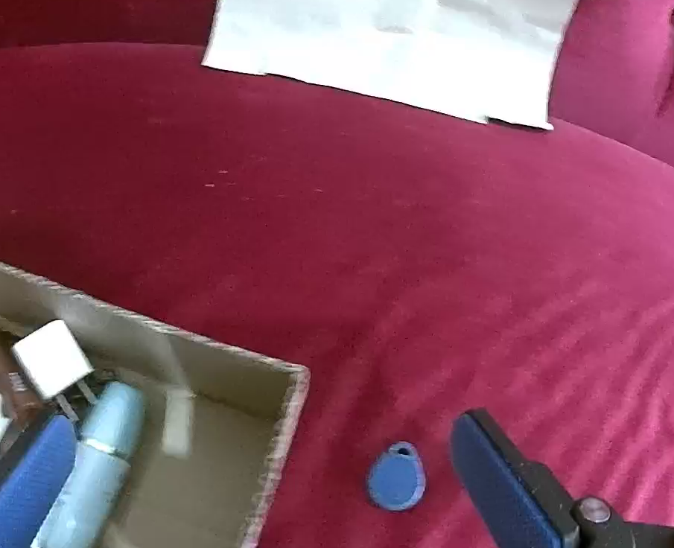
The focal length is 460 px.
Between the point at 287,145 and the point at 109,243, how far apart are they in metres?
0.14

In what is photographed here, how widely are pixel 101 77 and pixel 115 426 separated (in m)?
0.33

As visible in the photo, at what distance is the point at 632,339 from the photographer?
26.1 centimetres

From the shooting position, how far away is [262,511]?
12.9 cm

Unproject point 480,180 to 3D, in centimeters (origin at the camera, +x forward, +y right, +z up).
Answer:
(31.8, 10.6, 6.7)

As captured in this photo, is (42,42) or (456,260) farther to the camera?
(42,42)

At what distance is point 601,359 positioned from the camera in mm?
252

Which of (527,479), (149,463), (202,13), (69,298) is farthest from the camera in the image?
(202,13)

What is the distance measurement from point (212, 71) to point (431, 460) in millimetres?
342

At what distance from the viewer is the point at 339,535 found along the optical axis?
0.19 metres

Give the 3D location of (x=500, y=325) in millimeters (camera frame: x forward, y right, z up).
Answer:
(256, 96, -29)

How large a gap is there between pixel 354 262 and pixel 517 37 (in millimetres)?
271

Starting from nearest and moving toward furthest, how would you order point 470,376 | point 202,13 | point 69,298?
point 69,298
point 470,376
point 202,13

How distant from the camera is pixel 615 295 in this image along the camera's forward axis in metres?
0.28

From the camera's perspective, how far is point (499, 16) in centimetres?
34.2

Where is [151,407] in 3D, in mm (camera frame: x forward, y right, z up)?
(201, -88, -65)

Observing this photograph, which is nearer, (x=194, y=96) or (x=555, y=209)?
(x=555, y=209)

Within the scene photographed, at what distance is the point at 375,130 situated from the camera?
33.4 centimetres

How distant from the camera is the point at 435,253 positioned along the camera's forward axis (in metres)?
0.28

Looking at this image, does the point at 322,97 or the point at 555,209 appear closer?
the point at 555,209

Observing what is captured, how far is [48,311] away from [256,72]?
269 millimetres

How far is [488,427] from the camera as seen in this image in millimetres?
99

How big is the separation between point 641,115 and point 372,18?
293 mm
